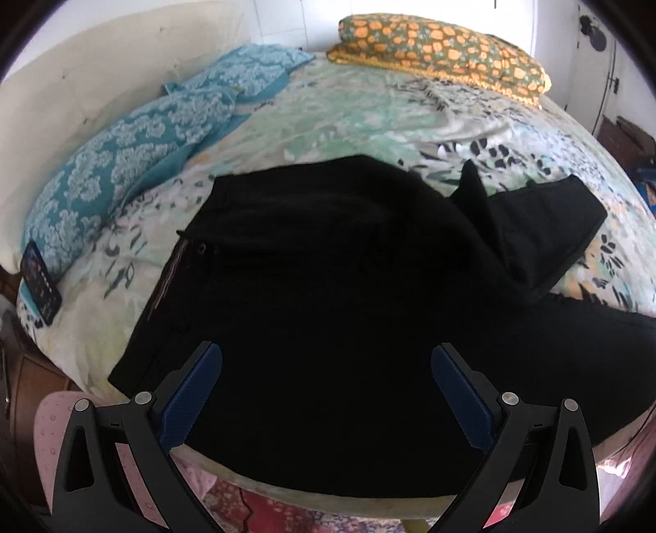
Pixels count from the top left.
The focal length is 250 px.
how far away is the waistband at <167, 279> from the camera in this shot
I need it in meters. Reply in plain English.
0.266 m.
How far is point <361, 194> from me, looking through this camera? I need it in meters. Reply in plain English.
Roughly 0.306 m from the viewpoint.
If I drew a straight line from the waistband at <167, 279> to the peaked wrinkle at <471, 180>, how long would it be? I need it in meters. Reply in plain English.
approx 0.372 m
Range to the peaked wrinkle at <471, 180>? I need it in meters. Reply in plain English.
Looks like 0.234 m.
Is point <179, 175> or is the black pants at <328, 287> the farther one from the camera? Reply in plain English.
My answer is point <179, 175>.
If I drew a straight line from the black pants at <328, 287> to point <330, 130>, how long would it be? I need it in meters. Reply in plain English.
That's roughly 0.370 m.
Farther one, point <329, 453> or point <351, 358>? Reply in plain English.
I think point <351, 358>.
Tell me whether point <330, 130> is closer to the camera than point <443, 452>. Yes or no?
No
